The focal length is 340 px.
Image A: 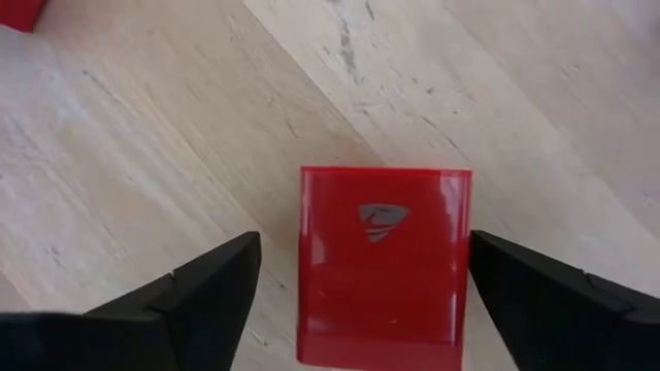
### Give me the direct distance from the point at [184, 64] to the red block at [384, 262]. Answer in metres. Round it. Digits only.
0.09

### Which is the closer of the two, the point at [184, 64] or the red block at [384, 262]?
red block at [384, 262]

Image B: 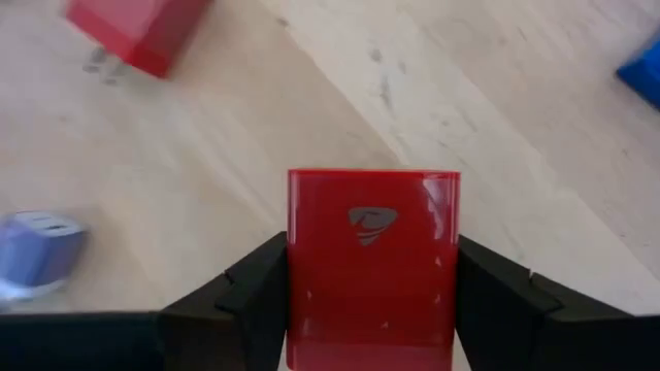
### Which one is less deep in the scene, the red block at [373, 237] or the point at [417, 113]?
red block at [373, 237]

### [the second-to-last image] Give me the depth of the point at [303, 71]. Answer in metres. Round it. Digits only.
0.11

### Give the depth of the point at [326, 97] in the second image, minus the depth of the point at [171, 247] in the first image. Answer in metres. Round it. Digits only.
0.04

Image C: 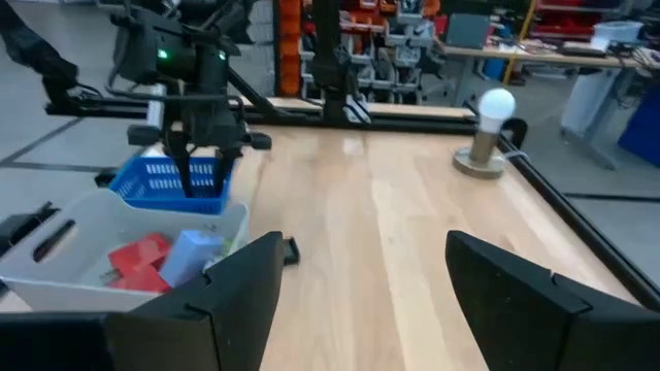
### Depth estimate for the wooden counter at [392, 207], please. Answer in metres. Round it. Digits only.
0.54

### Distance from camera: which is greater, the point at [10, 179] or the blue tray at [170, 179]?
point at [10, 179]

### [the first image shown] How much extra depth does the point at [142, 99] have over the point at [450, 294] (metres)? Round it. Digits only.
0.03

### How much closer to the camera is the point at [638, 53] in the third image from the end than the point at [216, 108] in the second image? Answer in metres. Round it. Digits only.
0.08

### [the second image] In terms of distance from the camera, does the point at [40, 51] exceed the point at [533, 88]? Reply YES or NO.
YES.

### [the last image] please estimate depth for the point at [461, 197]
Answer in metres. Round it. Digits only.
0.57

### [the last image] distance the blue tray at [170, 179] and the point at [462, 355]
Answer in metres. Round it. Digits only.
0.48

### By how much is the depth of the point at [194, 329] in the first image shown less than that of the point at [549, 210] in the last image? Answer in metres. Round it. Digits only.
0.48

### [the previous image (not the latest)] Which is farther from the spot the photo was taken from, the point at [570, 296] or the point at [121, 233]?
point at [121, 233]

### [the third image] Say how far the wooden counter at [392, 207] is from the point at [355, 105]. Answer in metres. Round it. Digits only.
0.35

